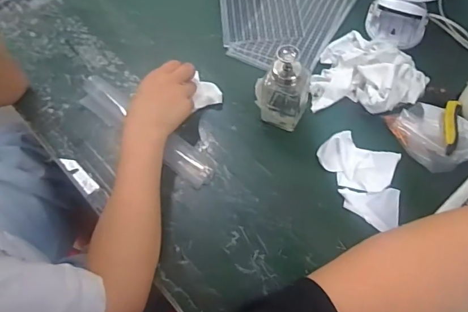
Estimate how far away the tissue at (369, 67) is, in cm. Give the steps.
Edges: (310, 79), (429, 79)
Actual size parallel to the image plane ≈ 17.3 cm
Size in pixels = 429 − 310 = 119 px
Focal length ≈ 410 px
Distance from the camera = focal length × actual size ÷ size in pixels = 410 × 17.3 ÷ 119 = 59.6 cm
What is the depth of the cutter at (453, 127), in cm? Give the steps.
Edges: (453, 100), (448, 155)
Actual size parallel to the image plane ≈ 7.6 cm
Size in pixels = √((453 − 448)² + (155 − 100)²) = 55 px
Distance from the camera = focal length × actual size ÷ size in pixels = 410 × 7.6 ÷ 55 = 56.7 cm
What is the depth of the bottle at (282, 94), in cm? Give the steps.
Edges: (284, 45), (284, 130)
Actual size parallel to the image plane ≈ 11.2 cm
Size in pixels = 130 − 45 = 85 px
Distance from the camera = focal length × actual size ÷ size in pixels = 410 × 11.2 ÷ 85 = 54.0 cm
